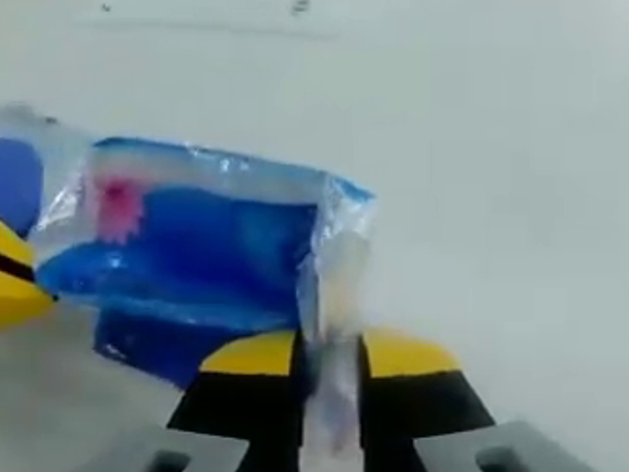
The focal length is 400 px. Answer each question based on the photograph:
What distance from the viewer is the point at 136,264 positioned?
0.495ft

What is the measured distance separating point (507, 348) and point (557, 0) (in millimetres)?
282

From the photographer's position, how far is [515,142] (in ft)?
0.663

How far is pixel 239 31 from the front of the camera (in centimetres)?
26.4

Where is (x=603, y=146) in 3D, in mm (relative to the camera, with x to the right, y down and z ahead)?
(172, -45, 193)

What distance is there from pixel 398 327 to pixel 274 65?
177 mm

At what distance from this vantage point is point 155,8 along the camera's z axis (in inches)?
11.53

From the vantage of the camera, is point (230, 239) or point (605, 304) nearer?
point (230, 239)

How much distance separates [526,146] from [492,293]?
0.088 m

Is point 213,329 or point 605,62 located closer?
point 213,329

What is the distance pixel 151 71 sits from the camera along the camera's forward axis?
0.257 meters

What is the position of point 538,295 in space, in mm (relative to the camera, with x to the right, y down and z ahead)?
(103, 32, 168)

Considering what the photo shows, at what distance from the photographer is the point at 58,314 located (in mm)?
189

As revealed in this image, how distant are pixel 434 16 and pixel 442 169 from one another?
0.439ft

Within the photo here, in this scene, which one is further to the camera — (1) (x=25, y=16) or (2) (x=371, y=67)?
(1) (x=25, y=16)

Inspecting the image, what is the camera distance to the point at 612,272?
0.542 ft

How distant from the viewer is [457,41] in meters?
0.238

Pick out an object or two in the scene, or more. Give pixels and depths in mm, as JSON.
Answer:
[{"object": "table", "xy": [511, 50], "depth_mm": 231}]
